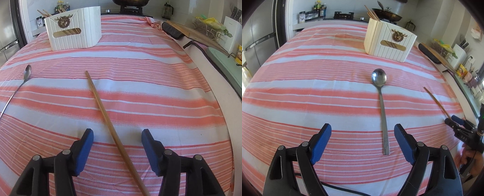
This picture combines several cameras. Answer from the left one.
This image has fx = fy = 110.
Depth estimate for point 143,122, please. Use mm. 132 millimeters
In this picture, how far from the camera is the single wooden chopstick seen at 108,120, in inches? 5.2 inches
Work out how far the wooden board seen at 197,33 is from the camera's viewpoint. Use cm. 30.2 centimeters
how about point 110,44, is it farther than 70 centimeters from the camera no
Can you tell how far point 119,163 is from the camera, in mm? 97 millimeters
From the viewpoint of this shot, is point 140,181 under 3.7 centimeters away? no
